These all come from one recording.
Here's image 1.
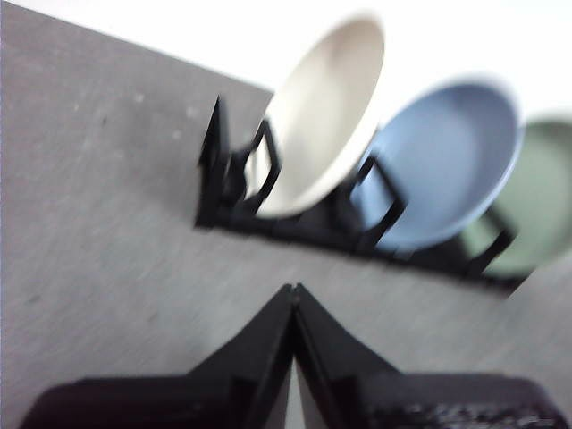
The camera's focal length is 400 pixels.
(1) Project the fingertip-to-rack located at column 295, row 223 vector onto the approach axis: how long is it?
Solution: 24.8 centimeters.
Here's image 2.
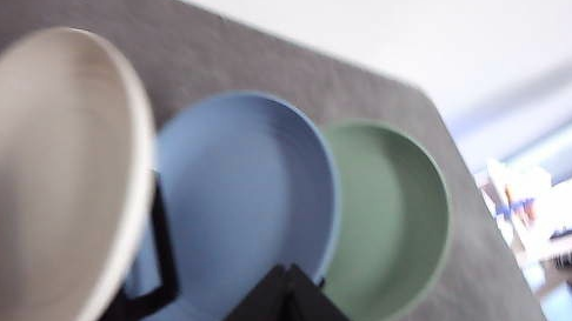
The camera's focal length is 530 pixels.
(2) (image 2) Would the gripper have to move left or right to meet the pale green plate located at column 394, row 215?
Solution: Right.
